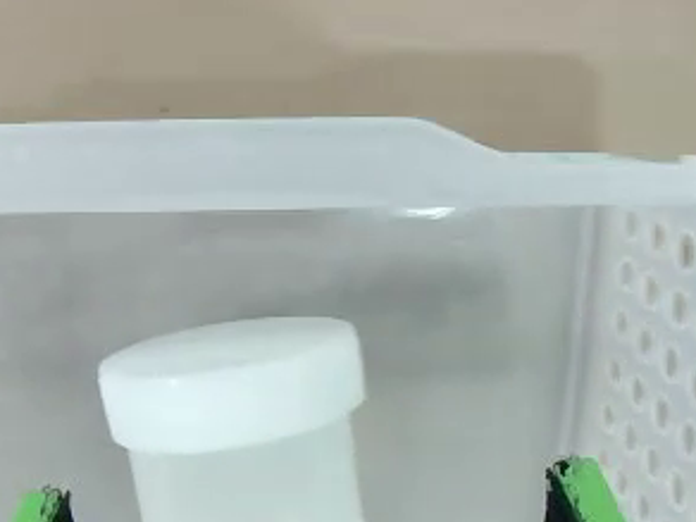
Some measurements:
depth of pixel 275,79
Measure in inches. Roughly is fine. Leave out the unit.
7
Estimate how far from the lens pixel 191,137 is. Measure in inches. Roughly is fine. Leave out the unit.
4
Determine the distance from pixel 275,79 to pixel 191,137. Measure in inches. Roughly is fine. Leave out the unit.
3
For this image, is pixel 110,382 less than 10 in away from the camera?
Yes.
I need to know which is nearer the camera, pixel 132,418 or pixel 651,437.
pixel 132,418
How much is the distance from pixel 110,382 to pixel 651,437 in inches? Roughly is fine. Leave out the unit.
5
